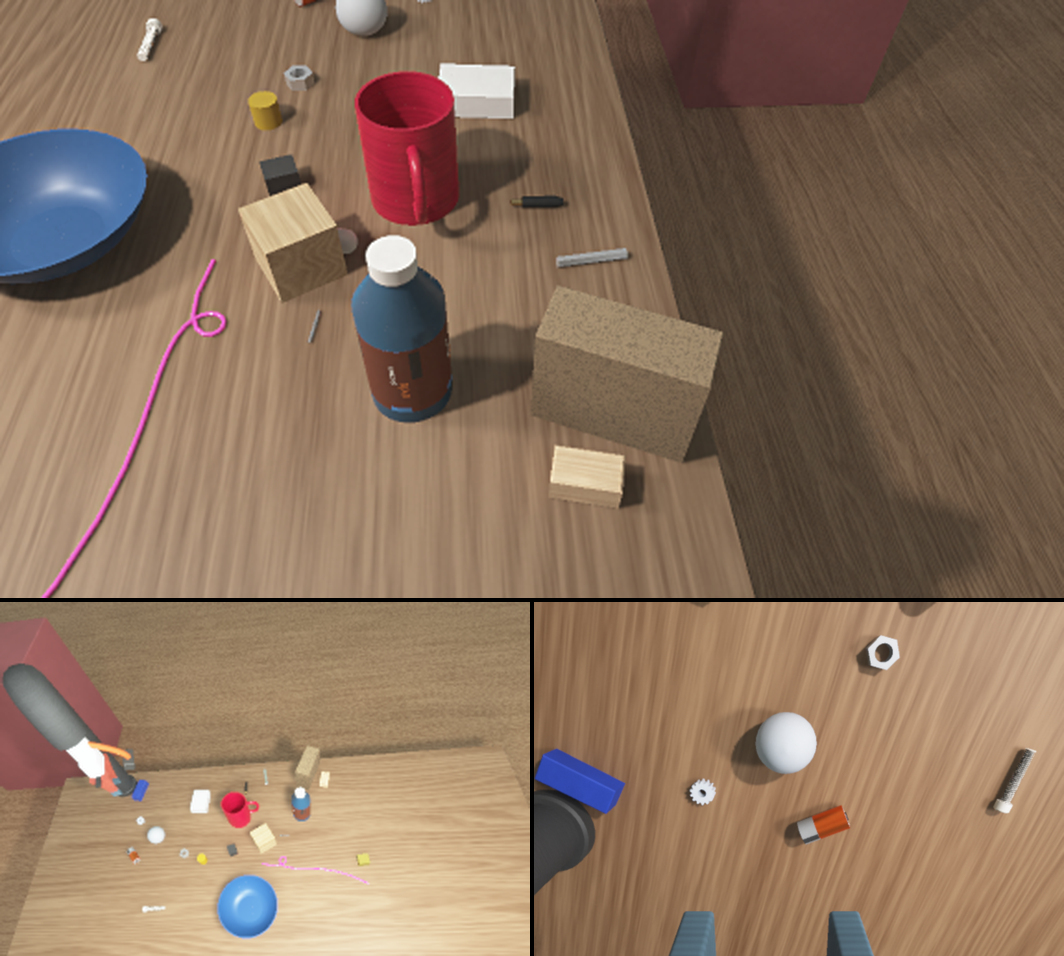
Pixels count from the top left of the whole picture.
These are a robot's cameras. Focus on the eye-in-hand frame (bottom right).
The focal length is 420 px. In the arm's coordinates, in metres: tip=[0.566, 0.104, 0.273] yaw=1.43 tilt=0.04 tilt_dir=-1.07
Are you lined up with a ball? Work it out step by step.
Ball: at (785, 743)
Spot straight below the gripper: (782, 736)
Gap right in the image ≈ 0.003 m
Gap up in the image ≈ -0.006 m
Image right, in the arm's axes = (cos(yaw), sin(yaw)) = (cos(1.43), sin(1.43)) = (0.140, 0.990)
Image up, in the arm's axes = (-sin(yaw), cos(yaw)) = (-0.990, 0.140)
Move = gap right × image right + gap up × image up = 0.003 × (0.140, 0.990) + (-0.006) × (-0.990, 0.140) = (0.006, 0.002) m
Goal = tip + move = (0.566, 0.104) + (0.006, 0.002) = (0.572, 0.106) m
Length of the move = √(0.006² + 0.002²) = 0.006 m
Lined up (within 0.02 m)? 0.006 < 0.02, so yes
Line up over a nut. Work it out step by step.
Nut: at (892, 652)
Spot straight below the gripper: (782, 736)
Gap right in the image ≈ 0.098 m
Gap up in the image ≈ 0.067 m
Image right, in the arm's axes = (cos(yaw), sin(yaw)) = (cos(1.43), sin(1.43)) = (0.140, 0.990)
Image up, in the arm's axes = (-sin(yaw), cos(yaw)) = (-0.990, 0.140)
Move = gap right × image right + gap up × image up = 0.098 × (0.140, 0.990) + 0.067 × (-0.990, 0.140) = (-0.053, 0.106) m
Goal = tip + move = (0.566, 0.104) + (-0.053, 0.106) = (0.513, 0.210) m
Length of the move = √((-0.053)² + 0.106²) = 0.119 m
Lined up already (within 0.02 m)? 0.119 ≥ 0.02, so no
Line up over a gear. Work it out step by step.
Gear: at (704, 787)
Spot straight below the gripper: (782, 736)
Gap right in the image ≈ -0.080 m
Gap up in the image ≈ -0.062 m
Image right, in the arm's axes = (cos(yaw), sin(yaw)) = (cos(1.43), sin(1.43)) = (0.140, 0.990)
Image up, in the arm's axes = (-sin(yaw), cos(yaw)) = (-0.990, 0.140)
Move = gap right × image right + gap up × image up = -0.080 × (0.140, 0.990) + (-0.062) × (-0.990, 0.140) = (0.050, -0.088) m
Goal = tip + move = (0.566, 0.104) + (0.050, -0.088) = (0.616, 0.016) m
Length of the move = √(0.050² + (-0.088)²) = 0.101 m
Lined up already (within 0.02 m)? 0.101 ≥ 0.02, so no
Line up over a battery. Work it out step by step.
Battery: at (823, 824)
Spot straight below the gripper: (782, 736)
Gap right in the image ≈ 0.042 m
Gap up in the image ≈ -0.096 m
Image right, in the arm's axes = (cos(yaw), sin(yaw)) = (cos(1.43), sin(1.43)) = (0.140, 0.990)
Image up, in the arm's axes = (-sin(yaw), cos(yaw)) = (-0.990, 0.140)
Move = gap right × image right + gap up × image up = 0.042 × (0.140, 0.990) + (-0.096) × (-0.990, 0.140) = (0.101, 0.028) m
Goal = tip + move = (0.566, 0.104) + (0.101, 0.028) = (0.667, 0.132) m
Length of the move = √(0.101² + 0.028²) = 0.105 m
Lined up already (within 0.02 m)? 0.105 ≥ 0.02, so no
